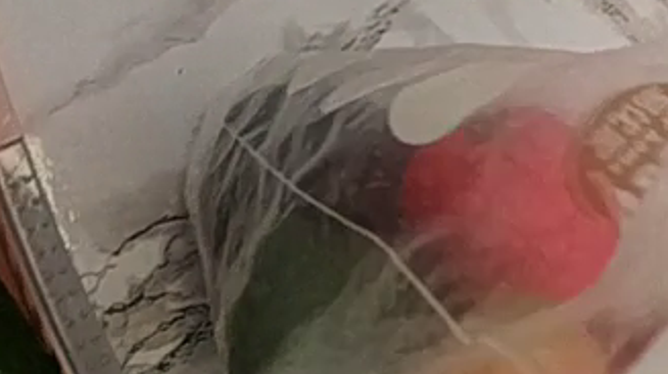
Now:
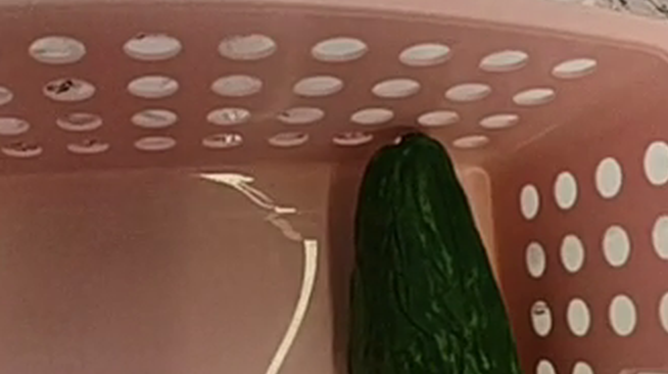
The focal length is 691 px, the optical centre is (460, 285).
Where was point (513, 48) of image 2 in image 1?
out of view
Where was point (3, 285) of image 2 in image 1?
out of view
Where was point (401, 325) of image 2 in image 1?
out of view
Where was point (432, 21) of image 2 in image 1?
out of view
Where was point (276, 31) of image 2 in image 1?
out of view
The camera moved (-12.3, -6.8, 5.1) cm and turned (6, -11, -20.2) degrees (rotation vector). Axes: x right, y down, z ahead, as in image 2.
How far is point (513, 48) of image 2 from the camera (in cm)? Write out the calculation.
In image 1: out of view, so can't triangulate
Depth ≈ 11.1 cm
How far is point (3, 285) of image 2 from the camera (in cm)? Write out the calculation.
In image 1: out of view, so can't triangulate
Depth ≈ 13.7 cm
